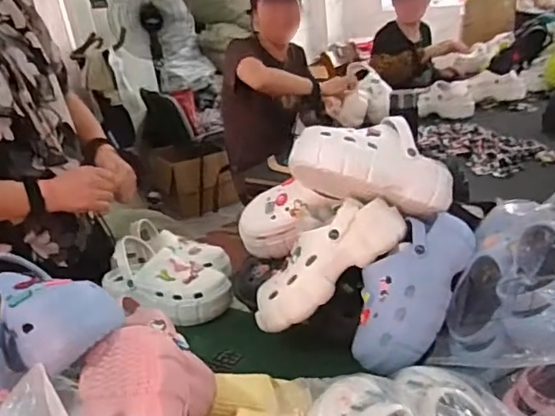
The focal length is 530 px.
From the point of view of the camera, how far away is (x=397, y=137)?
83.3 cm

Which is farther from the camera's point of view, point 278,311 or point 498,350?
point 278,311

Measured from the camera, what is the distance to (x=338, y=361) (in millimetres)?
861

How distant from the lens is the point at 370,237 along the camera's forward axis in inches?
30.88

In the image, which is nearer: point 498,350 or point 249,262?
point 498,350

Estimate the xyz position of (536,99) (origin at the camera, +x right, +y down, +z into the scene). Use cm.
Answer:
(107.4, -43.8, 222.2)

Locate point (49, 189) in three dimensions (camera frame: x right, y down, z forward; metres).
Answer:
(-0.391, -0.027, 0.954)

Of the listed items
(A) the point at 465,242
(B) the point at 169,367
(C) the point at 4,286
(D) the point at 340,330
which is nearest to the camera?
(B) the point at 169,367

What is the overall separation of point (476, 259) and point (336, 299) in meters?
0.234

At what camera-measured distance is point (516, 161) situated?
1397 mm

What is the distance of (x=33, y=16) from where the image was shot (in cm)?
115.9

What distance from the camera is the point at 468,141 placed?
5.144 feet

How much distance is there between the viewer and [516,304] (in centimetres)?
63.6

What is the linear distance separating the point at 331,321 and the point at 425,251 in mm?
210

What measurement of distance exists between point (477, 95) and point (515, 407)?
1814mm

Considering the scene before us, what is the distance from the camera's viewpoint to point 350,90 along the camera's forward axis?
1.905 meters

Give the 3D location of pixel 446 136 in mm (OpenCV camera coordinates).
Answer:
(534, -216, 1686)

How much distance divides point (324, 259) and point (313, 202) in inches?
4.96

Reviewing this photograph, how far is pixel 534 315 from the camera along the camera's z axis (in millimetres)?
613

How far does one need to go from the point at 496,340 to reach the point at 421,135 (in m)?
1.123

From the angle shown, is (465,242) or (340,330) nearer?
(465,242)

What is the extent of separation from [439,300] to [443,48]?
1.924m

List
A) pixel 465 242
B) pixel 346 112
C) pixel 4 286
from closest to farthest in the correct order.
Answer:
pixel 4 286, pixel 465 242, pixel 346 112
